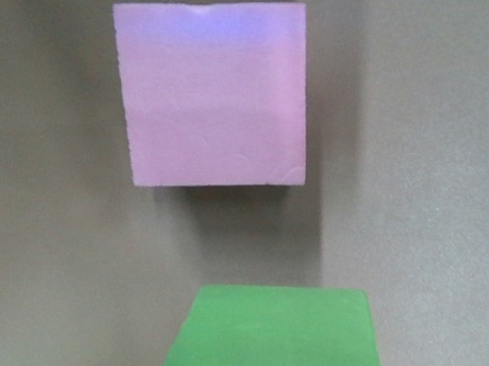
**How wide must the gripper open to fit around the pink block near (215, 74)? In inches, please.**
2.4 in.

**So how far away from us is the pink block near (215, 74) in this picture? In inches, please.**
5.8 in.

